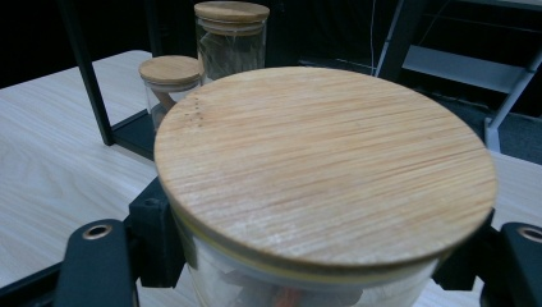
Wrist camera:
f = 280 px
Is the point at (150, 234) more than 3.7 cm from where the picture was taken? yes
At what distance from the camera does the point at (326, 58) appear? 221.7 cm
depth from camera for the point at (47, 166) 31.1 cm
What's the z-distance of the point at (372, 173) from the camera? 6.3 cm
